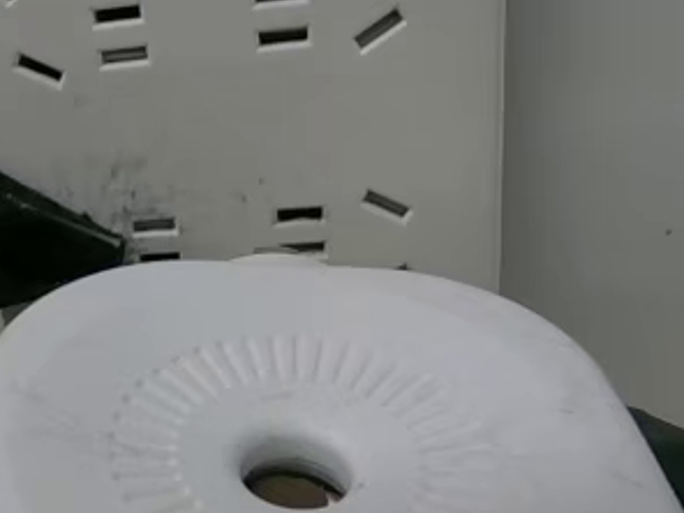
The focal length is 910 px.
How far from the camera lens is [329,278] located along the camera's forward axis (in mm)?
94

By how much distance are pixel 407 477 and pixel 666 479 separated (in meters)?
0.021

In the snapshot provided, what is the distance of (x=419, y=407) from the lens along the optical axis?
78 millimetres

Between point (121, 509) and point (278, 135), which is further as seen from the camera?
point (278, 135)

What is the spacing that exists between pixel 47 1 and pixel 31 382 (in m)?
0.079

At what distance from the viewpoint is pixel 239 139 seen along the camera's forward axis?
146 mm

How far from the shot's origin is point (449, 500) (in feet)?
0.228

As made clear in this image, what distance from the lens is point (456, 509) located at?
0.068m

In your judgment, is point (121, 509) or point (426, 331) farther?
point (426, 331)

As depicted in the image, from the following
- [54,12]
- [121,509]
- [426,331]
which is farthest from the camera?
[54,12]

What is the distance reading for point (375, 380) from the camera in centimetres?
8.1

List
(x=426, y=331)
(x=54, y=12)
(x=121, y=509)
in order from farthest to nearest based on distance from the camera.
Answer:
(x=54, y=12) > (x=426, y=331) > (x=121, y=509)

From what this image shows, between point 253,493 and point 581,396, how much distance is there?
0.029m

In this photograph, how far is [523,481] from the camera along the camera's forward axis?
0.071 metres

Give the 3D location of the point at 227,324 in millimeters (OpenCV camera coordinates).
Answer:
(-11, 6, 85)

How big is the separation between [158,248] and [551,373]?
3.41 inches

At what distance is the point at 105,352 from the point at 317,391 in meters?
0.019

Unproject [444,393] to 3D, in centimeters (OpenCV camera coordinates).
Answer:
(0.9, 1.2, 8.0)

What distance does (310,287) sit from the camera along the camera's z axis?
0.092 m

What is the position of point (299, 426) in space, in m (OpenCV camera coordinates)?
(-0.004, 0.014, 0.075)

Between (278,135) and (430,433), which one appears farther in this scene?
(278,135)

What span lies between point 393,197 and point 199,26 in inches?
1.65

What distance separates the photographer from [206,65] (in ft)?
0.460
